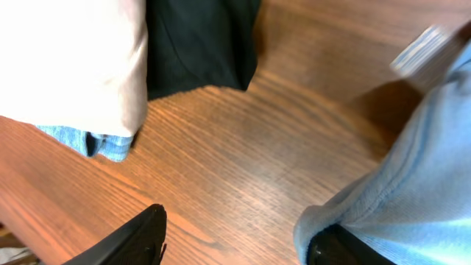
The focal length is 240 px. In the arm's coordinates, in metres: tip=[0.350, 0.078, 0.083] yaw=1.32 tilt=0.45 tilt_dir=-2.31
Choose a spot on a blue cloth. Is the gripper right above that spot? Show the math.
Blue cloth: pixel (417, 196)
Going straight down, the gripper lands at: (284, 151)
Error right in the image ≈ 0.078 m
Error up in the image ≈ -0.006 m
Image right, in the arm's axes = (cos(yaw), sin(yaw)) = (cos(1.32), sin(1.32)) = (0.248, 0.969)
Image up, in the arm's axes = (-sin(yaw), cos(yaw)) = (-0.969, 0.248)
Move = error right × image right + error up × image up = 0.078 × (0.248, 0.969) + (-0.006) × (-0.969, 0.248) = (0.025, 0.074) m
Goal = tip + move = (0.350, 0.078) + (0.025, 0.074) = (0.375, 0.152) m
Distance to move = √(0.025² + 0.074²) = 0.078 m
Lined up (within 0.02 m)? 0.078 ≥ 0.02, so no
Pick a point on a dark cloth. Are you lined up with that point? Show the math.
Dark cloth: pixel (202, 46)
Going straight down, the gripper lands at: (284, 151)
Error right in the image ≈ -0.032 m
Error up in the image ≈ 0.068 m
Image right, in the arm's axes = (cos(yaw), sin(yaw)) = (cos(1.32), sin(1.32)) = (0.248, 0.969)
Image up, in the arm's axes = (-sin(yaw), cos(yaw)) = (-0.969, 0.248)
Move = error right × image right + error up × image up = -0.032 × (0.248, 0.969) + 0.068 × (-0.969, 0.248) = (-0.074, -0.014) m
Goal = tip + move = (0.350, 0.078) + (-0.074, -0.014) = (0.276, 0.064) m
Distance to move = √((-0.074)² + (-0.014)²) = 0.075 m
Lined up (within 0.02 m)? 0.075 ≥ 0.02, so no
